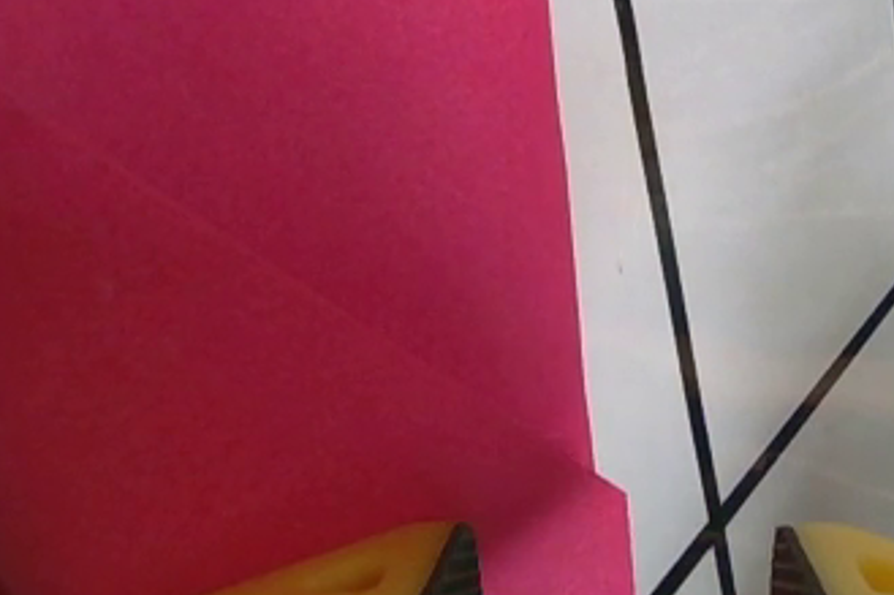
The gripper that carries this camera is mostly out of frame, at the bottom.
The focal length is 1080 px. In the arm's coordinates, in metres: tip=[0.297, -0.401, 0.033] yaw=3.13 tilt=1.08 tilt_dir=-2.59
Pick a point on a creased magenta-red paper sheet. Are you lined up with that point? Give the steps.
Creased magenta-red paper sheet: at (158, 229)
Going straight down, the gripper lands at: (491, 543)
Offset right in the picture ≈ -0.033 m
Offset up in the picture ≈ 0.030 m
Picture right, in the arm's axes = (cos(yaw), sin(yaw)) = (cos(3.13), sin(3.13)) = (-1.000, 0.012)
Picture up, in the arm's axes = (-sin(yaw), cos(yaw)) = (-0.012, -1.000)
Move = offset right × picture right + offset up × picture up = -0.033 × (-1.000, 0.012) + 0.030 × (-0.012, -1.000) = (0.033, -0.030) m
New position = tip + move = (0.297, -0.401) + (0.033, -0.030) = (0.330, -0.431) m
Length of the move = √(0.033² + (-0.030)²) = 0.045 m
Lined up (within 0.02 m)? 0.045 ≥ 0.02, so no
